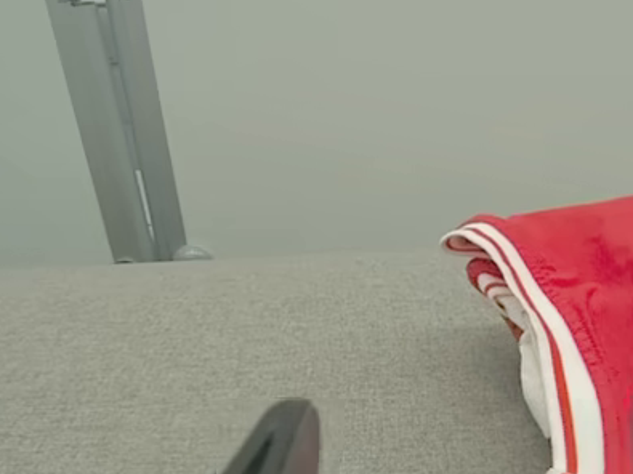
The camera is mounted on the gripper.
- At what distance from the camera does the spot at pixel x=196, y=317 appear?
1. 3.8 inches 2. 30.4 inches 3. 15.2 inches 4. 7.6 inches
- 3
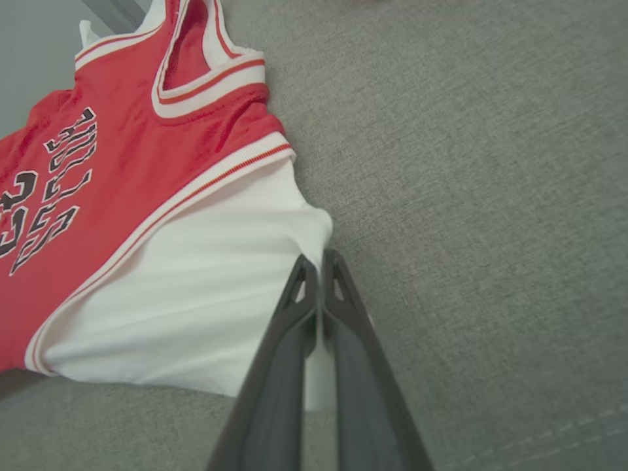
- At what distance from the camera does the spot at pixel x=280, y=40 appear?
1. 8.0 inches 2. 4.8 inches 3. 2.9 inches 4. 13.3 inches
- 1
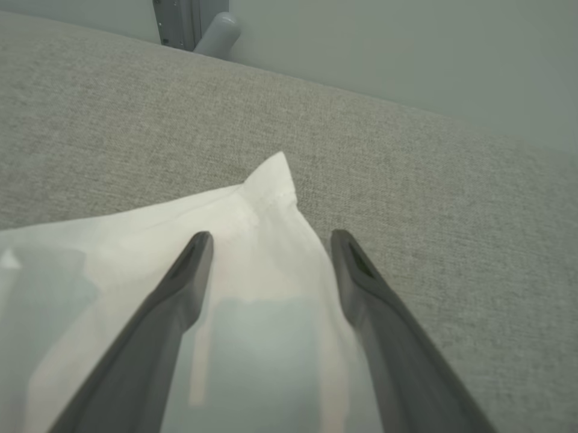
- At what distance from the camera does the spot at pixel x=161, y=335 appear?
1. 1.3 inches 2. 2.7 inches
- 2
